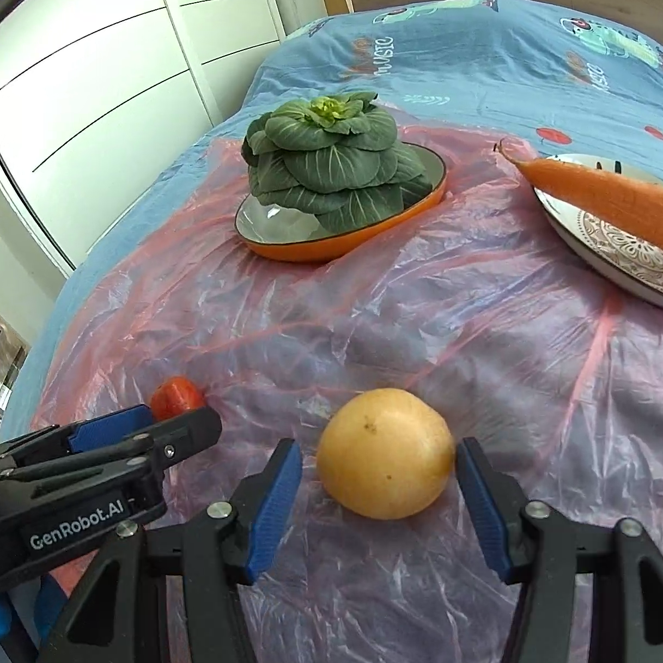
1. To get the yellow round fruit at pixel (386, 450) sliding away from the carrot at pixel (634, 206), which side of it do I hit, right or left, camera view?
Right
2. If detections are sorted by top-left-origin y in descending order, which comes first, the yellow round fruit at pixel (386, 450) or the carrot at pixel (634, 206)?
The yellow round fruit
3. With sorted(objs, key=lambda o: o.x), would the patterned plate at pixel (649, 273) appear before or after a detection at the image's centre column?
After
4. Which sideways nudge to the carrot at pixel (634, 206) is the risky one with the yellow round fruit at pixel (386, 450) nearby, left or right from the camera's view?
Left
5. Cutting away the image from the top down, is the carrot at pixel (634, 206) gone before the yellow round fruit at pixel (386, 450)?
Yes
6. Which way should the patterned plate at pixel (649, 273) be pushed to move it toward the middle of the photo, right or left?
Left
